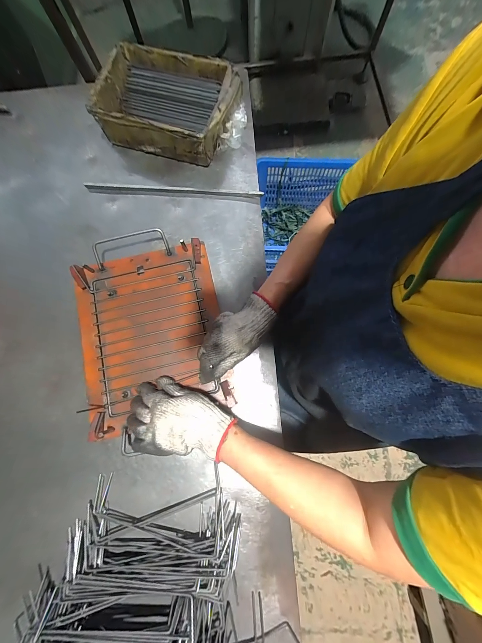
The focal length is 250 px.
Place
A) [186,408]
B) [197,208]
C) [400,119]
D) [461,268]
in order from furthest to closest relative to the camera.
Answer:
[197,208]
[186,408]
[400,119]
[461,268]

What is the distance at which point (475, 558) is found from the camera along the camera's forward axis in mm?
168

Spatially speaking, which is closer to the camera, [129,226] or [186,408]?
[186,408]

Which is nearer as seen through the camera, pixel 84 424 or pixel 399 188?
pixel 399 188

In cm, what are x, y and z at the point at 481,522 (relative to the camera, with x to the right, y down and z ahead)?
(16.4, 13.7, 16.7)

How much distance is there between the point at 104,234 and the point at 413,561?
0.633m

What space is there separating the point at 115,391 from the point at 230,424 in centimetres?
21.9

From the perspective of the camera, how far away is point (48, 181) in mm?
524

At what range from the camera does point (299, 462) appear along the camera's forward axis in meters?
0.301

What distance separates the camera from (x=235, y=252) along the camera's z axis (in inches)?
18.68

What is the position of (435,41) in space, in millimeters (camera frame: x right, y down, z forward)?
(1163, -1677, 1470)

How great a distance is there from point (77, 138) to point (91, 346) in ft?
1.590

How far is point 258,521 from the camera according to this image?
387mm

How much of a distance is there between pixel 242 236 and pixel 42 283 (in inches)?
15.87

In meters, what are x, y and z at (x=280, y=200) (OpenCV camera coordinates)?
(0.194, -0.597, 1.212)

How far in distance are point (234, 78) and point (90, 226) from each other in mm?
400

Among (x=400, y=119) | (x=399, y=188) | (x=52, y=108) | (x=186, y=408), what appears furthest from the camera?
(x=52, y=108)

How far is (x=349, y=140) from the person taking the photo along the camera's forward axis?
4.500 feet

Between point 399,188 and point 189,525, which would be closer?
point 399,188

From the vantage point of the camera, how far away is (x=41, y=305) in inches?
18.68

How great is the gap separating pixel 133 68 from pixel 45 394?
682 millimetres

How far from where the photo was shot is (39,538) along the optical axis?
388 mm

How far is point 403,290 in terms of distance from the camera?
20.7cm
